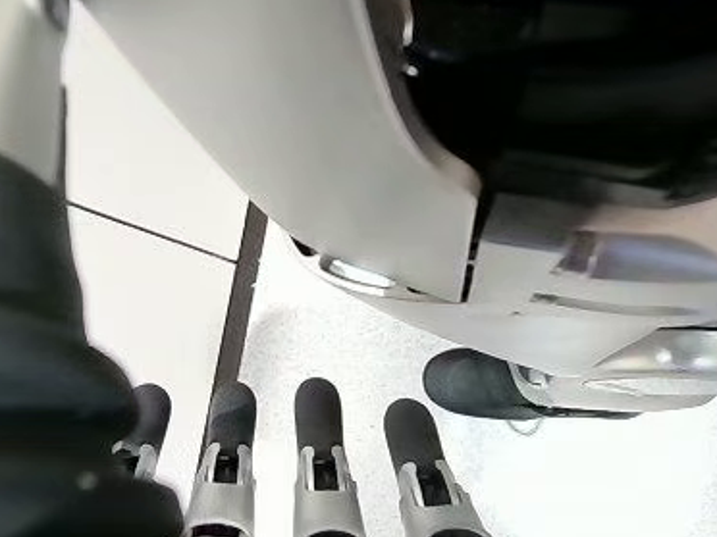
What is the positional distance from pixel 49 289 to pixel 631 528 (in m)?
0.598

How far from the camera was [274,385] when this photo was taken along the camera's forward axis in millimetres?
658

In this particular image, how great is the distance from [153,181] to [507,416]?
0.389 m

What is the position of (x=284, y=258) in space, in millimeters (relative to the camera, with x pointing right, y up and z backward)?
(-83, 11, -685)

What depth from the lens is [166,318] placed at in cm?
51.2

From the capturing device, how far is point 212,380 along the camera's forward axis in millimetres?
605

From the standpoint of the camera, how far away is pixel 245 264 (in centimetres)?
64.7

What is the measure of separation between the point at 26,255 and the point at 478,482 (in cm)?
58.5

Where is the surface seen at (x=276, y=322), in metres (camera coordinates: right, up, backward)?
(-0.090, -0.061, -0.671)

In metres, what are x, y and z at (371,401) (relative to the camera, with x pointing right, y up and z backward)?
(0.013, -0.138, -0.634)

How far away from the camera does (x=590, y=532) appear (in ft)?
1.839

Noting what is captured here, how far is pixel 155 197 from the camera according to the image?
0.480 meters

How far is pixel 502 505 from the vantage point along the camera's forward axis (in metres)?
0.579

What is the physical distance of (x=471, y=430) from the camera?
0.601 meters

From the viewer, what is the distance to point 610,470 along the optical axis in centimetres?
56.7

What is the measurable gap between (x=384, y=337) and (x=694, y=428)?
0.264m

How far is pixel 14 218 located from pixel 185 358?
1.694 feet
